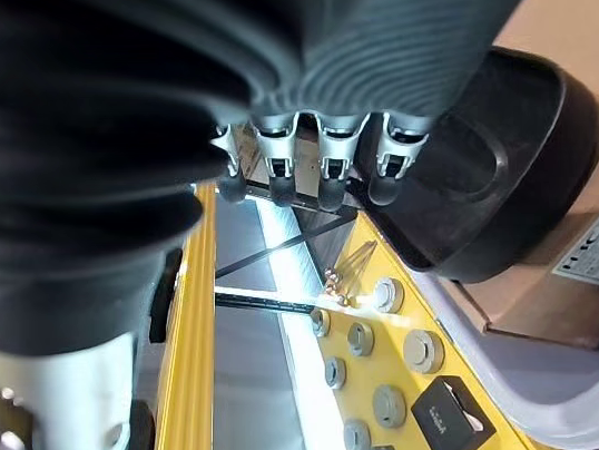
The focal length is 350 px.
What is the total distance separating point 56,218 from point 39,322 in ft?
0.075

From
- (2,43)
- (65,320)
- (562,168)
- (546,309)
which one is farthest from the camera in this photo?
(546,309)

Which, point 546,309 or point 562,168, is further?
point 546,309

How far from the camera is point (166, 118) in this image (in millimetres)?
63

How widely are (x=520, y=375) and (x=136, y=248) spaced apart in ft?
0.917

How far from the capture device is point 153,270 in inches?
3.01

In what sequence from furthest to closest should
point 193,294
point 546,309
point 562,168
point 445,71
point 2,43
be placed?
point 193,294 > point 546,309 > point 562,168 > point 445,71 > point 2,43

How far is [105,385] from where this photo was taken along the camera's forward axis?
8.3cm

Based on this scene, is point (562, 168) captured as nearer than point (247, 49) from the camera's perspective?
No

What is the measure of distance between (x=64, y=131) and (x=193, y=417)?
0.398 m

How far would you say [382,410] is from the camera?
78.2cm

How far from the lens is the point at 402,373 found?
76.8cm

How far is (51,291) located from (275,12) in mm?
66

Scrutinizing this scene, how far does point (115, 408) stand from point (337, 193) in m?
0.150

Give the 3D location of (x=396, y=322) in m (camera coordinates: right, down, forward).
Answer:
(0.226, 0.228, 0.815)

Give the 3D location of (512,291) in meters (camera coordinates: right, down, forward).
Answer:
(0.138, 0.044, 0.233)

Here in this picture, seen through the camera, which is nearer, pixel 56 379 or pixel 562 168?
pixel 56 379

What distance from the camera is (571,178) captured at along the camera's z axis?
202 mm

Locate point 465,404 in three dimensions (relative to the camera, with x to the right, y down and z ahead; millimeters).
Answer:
(279, 303, 586)

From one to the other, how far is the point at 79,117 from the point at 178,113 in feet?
0.052

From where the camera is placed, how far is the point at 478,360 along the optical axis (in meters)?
0.275

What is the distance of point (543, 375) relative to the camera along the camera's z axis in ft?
0.797

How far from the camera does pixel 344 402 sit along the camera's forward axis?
37.29 inches
